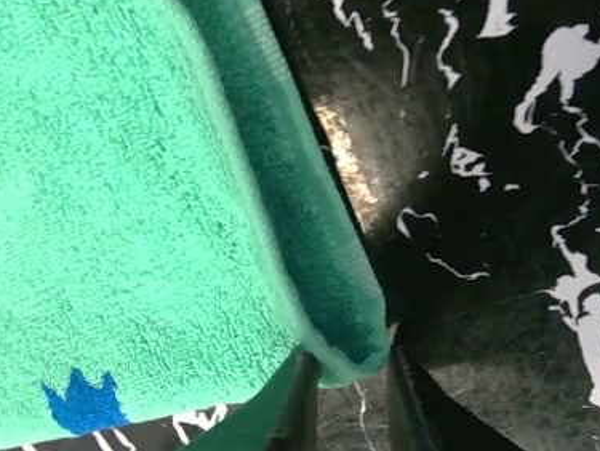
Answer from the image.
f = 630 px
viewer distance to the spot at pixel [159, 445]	19.4 cm.
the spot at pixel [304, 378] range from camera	12.6 cm.
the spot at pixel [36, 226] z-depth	16.2 cm.
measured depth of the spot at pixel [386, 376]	15.1 cm.
